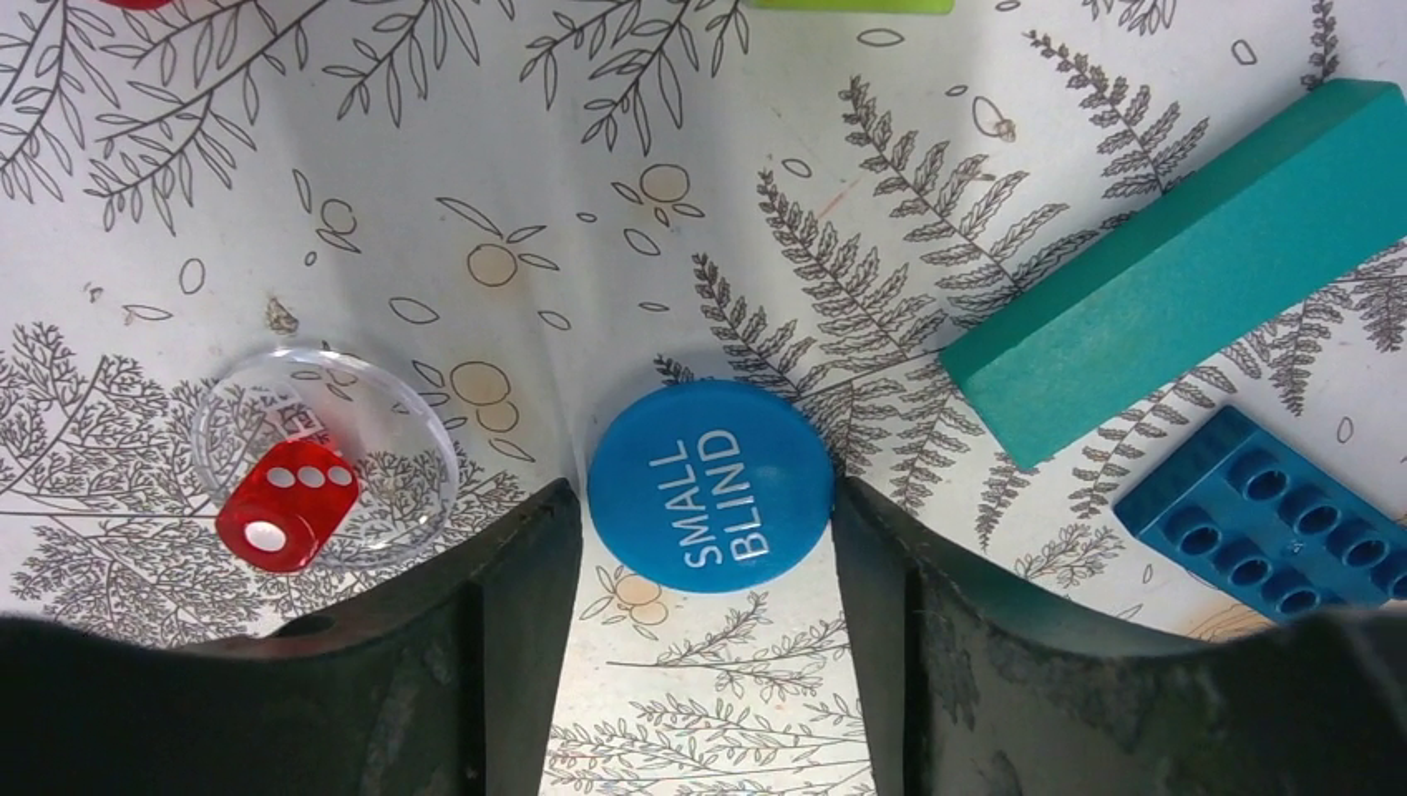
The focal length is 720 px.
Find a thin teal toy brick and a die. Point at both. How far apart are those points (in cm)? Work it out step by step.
Thin teal toy brick: pixel (1286, 211), depth ≈ 11.1 cm
Die: pixel (286, 509), depth ≈ 12.5 cm
Offset in the image plane ≈ 17.2 cm
Depth offset = 12.5 − 11.1 = 1.4 cm
Distance = √(offset in the image plane² + depth offset²) = √(17.2² + 1.4²) = 17.3 cm
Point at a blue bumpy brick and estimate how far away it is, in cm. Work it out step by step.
Pixel: (1238, 509)
Opposite edges: (1230, 594), (1319, 470)
Apparent size = √((1319 − 1230)² + (594 − 470)²) = 153 px
Real size ≈ 3.1 cm
Depth = focal length × real size / apparent size = 720 × 3.1 / 153 = 14.6 cm
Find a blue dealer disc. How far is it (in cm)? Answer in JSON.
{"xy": [710, 481], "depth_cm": 14.2}
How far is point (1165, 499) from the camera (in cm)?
14.5
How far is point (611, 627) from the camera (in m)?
0.17
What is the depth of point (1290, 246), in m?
0.11
